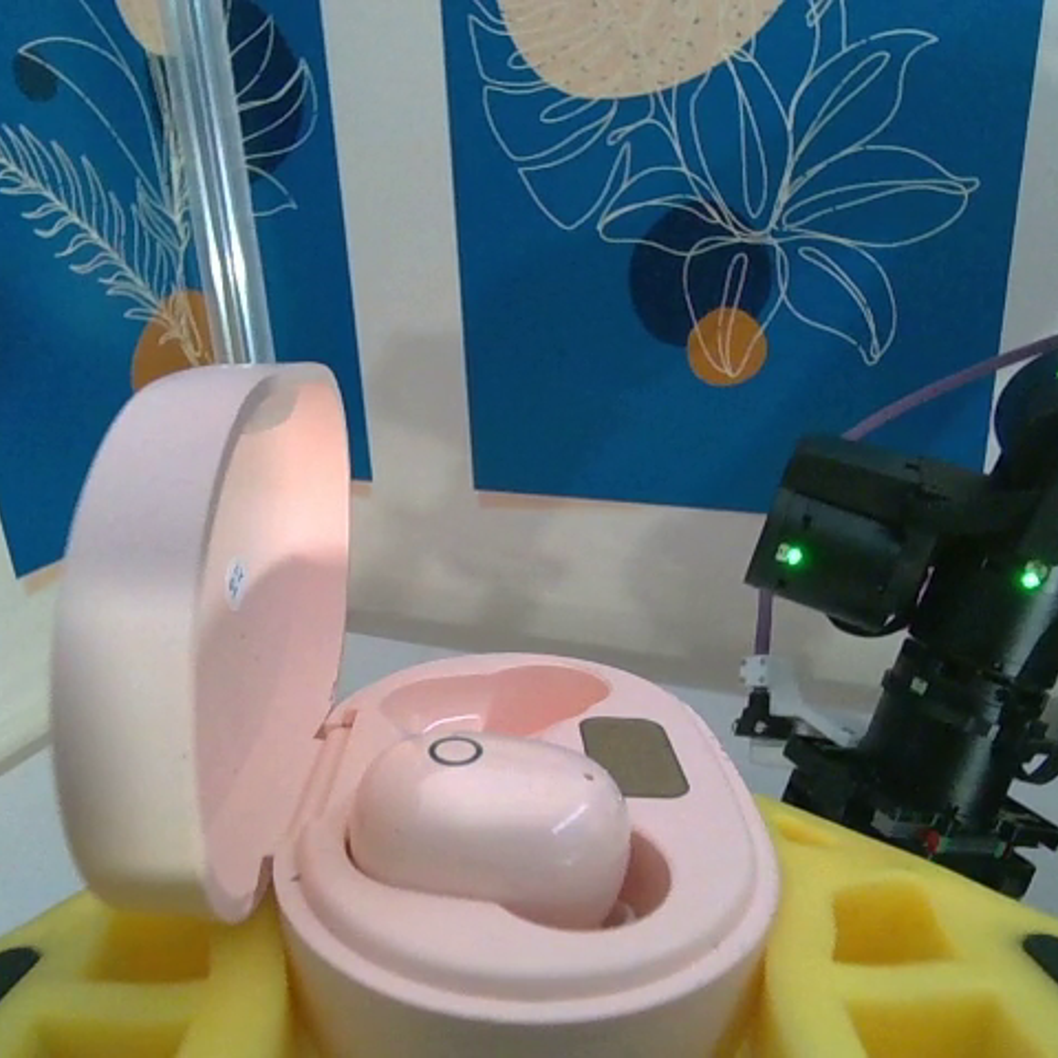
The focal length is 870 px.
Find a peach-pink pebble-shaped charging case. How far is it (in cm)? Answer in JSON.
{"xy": [188, 649], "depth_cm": 4.8}
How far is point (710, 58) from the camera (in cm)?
61.3
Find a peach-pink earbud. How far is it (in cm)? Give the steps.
Position in the image: (505, 821)
Edge pixels: (360, 785), (629, 855)
Apparent size = sqrt((629 - 360)^2 + (855 - 785)^2) = 278 px
Physical size: about 2.1 cm
Distance from the camera = focal length * physical size / apparent size = 870 * 2.1 / 278 = 6.6 cm
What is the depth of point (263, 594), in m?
0.077
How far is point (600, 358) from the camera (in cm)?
71.7
